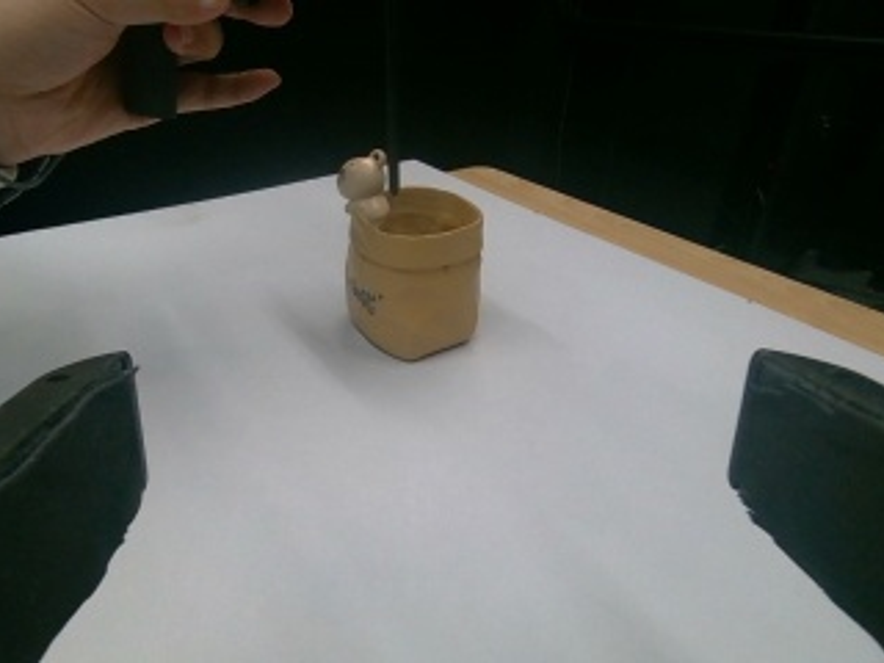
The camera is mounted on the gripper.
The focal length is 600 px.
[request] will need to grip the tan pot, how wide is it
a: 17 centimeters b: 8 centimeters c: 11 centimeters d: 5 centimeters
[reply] b
